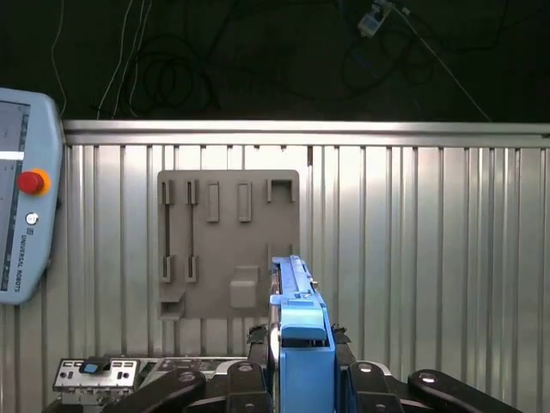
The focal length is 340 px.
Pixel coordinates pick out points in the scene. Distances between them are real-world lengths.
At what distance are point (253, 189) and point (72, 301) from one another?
0.318 meters

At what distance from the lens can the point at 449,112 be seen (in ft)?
4.360

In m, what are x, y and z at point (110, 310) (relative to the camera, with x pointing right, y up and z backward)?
(-0.246, -0.149, -0.505)

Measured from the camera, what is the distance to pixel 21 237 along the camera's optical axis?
18.27 inches

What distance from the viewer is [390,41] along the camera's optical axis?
131.2 centimetres

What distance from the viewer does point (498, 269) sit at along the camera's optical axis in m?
0.515

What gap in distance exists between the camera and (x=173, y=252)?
0.495m

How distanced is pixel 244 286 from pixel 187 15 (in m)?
1.303

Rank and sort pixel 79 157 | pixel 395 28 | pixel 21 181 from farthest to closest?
pixel 395 28
pixel 79 157
pixel 21 181

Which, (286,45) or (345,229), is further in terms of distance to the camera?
(286,45)

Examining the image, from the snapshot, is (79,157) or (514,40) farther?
(514,40)

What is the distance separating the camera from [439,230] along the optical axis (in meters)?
0.513

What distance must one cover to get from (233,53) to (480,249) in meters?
1.145

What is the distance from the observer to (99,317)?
50.5 centimetres

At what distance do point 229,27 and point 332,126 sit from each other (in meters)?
1.027

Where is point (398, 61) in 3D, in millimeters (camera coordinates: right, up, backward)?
(482, 581, -1316)

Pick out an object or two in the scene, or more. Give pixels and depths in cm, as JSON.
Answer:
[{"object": "disk", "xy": [302, 319], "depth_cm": 13.5}, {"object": "grey fixture plate", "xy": [229, 244], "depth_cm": 49.7}]

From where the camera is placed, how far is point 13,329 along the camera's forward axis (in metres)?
0.501
